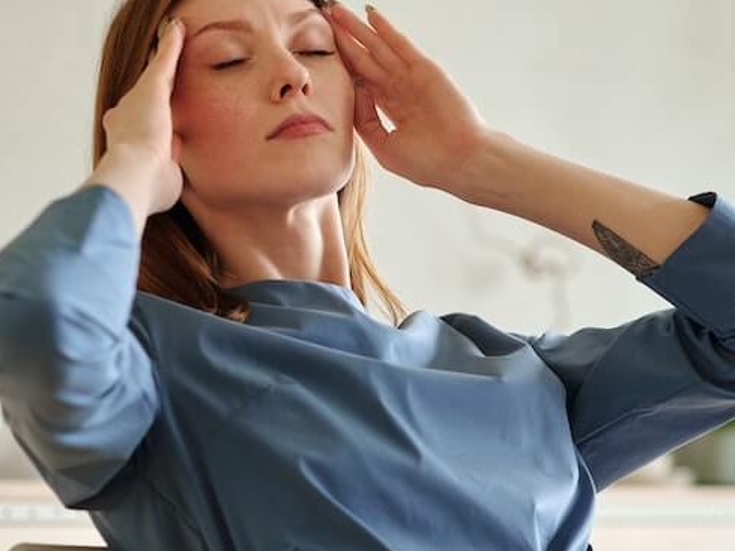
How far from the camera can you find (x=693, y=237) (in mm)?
1499

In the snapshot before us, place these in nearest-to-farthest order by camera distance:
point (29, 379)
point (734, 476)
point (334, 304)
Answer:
point (29, 379), point (334, 304), point (734, 476)

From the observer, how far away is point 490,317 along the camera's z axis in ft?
12.6

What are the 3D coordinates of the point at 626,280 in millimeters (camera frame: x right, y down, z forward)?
(529, 9, 4135)

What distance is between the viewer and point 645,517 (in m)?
3.28

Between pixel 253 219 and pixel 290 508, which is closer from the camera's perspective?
pixel 290 508

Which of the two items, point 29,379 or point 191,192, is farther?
point 191,192

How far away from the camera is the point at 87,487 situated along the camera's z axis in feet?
4.46

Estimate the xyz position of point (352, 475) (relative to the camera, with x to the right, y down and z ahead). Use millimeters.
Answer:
(-10, 131, 1339)

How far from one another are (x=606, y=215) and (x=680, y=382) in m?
0.15

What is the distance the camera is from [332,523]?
4.33 feet

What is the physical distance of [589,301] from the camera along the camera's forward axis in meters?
4.04

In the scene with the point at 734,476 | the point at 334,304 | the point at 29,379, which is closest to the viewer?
the point at 29,379

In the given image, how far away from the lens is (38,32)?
3457 millimetres

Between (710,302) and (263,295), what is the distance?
33 centimetres

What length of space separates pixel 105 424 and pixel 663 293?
0.46 metres

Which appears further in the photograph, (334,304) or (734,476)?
(734,476)

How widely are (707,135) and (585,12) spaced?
0.40 metres

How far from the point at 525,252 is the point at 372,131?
7.54 feet

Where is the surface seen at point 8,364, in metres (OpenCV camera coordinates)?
(-0.21, 0.05, 1.23)

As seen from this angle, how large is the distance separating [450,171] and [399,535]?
0.41 meters

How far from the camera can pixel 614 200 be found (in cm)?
154

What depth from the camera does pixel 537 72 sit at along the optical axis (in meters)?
4.08
